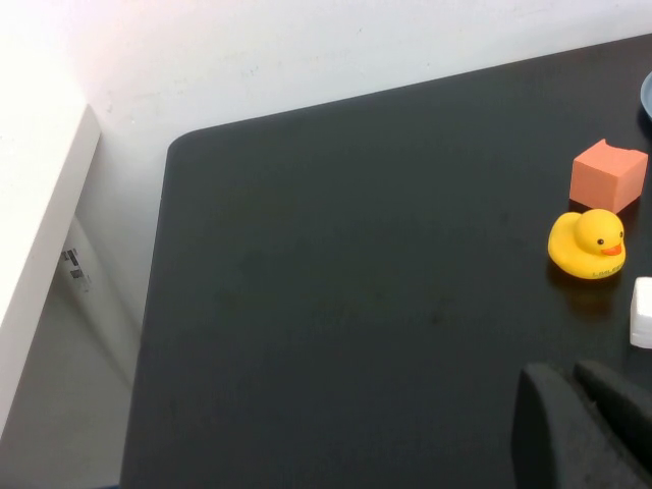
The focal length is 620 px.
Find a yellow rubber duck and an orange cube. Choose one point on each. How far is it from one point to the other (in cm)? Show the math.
Yellow rubber duck: at (588, 246), depth ≈ 42.9 cm
Orange cube: at (608, 176), depth ≈ 47.8 cm
Difference in the image plane ≈ 6.4 cm
Depth difference = 47.8 - 42.9 = 4.9 cm
Straight-line distance = sqrt(difference in the image plane^2 + depth difference^2) = sqrt(6.4^2 + 4.9^2) = 8.1 cm
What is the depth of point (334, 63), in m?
0.72
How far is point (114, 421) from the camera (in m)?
1.03
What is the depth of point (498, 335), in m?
0.42
